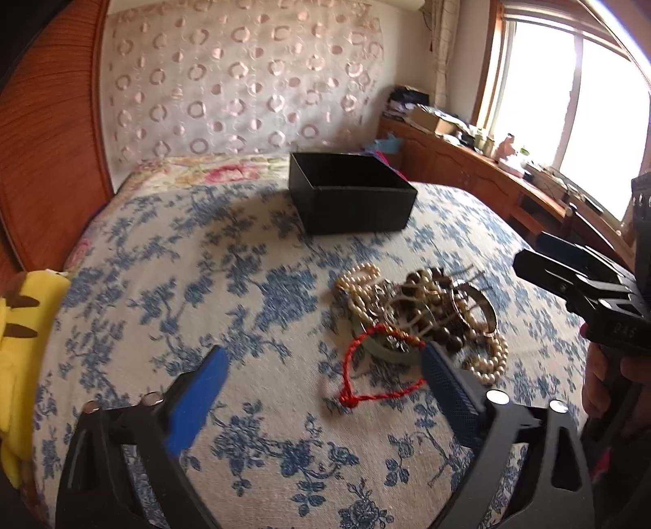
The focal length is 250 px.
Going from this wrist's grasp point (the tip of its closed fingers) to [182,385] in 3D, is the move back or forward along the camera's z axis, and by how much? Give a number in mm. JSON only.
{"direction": "back", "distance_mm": 61}

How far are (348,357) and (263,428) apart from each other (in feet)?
0.234

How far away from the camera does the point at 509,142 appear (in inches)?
43.41

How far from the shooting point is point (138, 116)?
1236mm

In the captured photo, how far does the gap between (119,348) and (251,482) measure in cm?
13.8

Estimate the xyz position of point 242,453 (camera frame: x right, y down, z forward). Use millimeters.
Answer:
(-47, 101, 112)

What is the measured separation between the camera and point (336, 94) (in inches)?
66.53

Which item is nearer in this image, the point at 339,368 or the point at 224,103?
the point at 339,368

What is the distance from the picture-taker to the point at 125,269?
7.75 inches

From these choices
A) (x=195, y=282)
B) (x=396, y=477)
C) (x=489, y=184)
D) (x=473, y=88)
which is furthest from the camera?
(x=473, y=88)

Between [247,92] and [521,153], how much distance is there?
6.623 feet

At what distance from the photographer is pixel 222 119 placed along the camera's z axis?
1570 mm

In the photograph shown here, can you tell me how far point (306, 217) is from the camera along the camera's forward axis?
266 mm

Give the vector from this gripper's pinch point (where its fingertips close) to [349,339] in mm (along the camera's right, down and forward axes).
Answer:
(18, 11, 50)

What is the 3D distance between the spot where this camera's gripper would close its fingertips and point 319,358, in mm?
42

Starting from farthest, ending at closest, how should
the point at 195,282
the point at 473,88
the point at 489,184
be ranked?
1. the point at 473,88
2. the point at 489,184
3. the point at 195,282

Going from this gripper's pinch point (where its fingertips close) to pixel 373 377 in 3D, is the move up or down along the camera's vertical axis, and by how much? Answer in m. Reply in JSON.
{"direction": "down", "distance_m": 0.034}

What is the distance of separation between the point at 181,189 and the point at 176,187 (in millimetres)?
796

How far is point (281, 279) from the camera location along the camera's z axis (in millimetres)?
216

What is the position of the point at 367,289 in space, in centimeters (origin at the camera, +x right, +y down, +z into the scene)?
(3.4, 1.0, 20.1)

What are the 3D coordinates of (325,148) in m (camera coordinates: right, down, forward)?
(0.001, -1.141, 2.016)

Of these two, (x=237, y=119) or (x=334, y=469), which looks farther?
(x=237, y=119)

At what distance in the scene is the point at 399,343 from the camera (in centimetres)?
17.5

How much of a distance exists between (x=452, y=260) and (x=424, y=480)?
0.780 ft

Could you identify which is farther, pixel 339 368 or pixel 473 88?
pixel 473 88

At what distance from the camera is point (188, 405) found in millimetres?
65

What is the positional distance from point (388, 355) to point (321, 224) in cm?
15.1
